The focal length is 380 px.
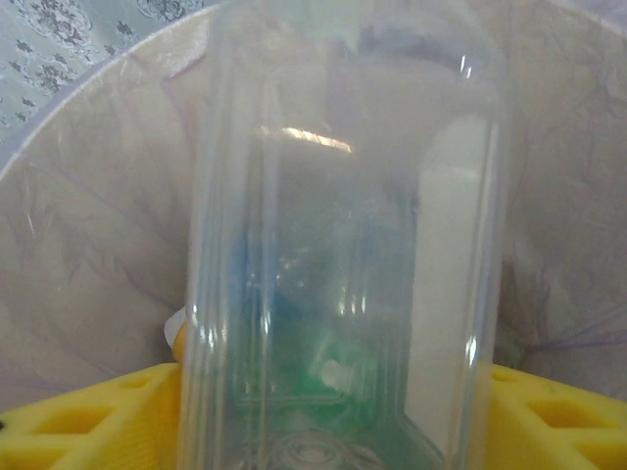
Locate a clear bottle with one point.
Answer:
(338,245)

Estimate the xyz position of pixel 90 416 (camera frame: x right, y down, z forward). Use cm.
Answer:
(-4.2, 3.4, 7.0)

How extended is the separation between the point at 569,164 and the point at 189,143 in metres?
0.203

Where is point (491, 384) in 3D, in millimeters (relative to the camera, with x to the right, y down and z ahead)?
(35, 30, 76)

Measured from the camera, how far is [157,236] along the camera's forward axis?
0.776 ft

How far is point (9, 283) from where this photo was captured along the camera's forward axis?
0.151 m

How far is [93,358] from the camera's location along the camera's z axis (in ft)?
0.620

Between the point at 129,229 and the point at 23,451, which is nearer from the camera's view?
the point at 23,451

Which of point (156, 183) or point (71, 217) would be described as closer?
point (71, 217)

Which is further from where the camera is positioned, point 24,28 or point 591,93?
point 24,28

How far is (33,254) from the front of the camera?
0.164 metres

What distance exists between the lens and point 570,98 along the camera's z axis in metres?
0.162

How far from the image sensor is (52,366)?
0.536 feet

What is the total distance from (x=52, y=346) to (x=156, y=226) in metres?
0.088

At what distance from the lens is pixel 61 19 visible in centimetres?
36.4

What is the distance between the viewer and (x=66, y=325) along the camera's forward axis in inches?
6.99

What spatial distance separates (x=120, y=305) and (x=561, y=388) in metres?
0.211

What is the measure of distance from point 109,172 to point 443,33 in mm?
169
